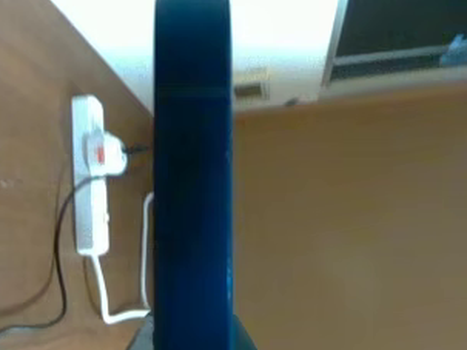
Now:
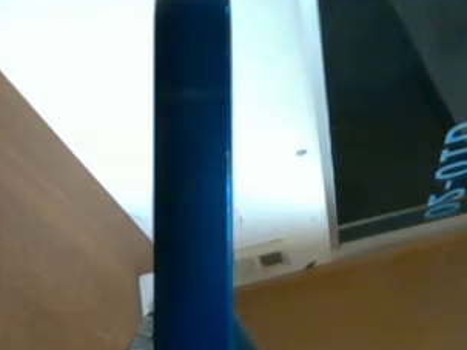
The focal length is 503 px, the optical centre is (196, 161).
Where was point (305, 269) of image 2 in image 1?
[285, 105]
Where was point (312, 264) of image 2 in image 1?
[293, 101]
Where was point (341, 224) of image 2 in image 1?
[339, 57]
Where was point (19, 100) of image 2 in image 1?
out of view
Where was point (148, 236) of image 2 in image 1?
[91, 45]
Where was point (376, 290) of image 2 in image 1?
[362, 140]
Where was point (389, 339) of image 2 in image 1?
[365, 195]
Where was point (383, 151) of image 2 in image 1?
out of view
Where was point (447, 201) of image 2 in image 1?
out of view
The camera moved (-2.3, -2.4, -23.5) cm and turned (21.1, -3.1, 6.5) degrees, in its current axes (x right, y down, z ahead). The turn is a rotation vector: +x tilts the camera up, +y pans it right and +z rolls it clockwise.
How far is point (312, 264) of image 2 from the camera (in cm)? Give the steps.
Match in image 1: (293, 101)
Lens distortion: small
With the camera's turn undone = (293, 101) rotated by (-21.1, 3.1, -6.5) degrees = (327, 276)
Parallax in x = 327 − 312 = 15 px
Pixels from centre = 327 − 196 = 131 px
Depth = (focal length × move right − pixels from centre × move ahead) ÷ parallax = (503 × (-2.3) − 131 × (-23.5)) ÷ 15 = (-1156.9 − (-3078.5)) ÷ 15 = 1921.6 ÷ 15 = 128.1 cm
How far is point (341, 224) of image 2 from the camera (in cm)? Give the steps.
Match in image 1: (339, 57)
Lens distortion: small
With the camera's turn undone = (339, 57) rotated by (-21.1, 3.1, -6.5) degrees = (365, 227)
Parallax in x = 365 − 341 = 24 px
Pixels from centre = 365 − 196 = 169 px
Depth = (focal length × move right − pixels from centre × move ahead) ÷ parallax = (503 × (-2.3) − 169 × (-23.5)) ÷ 24 = (-1156.9 − (-3971.5)) ÷ 24 = 2814.6 ÷ 24 = 117.3 cm
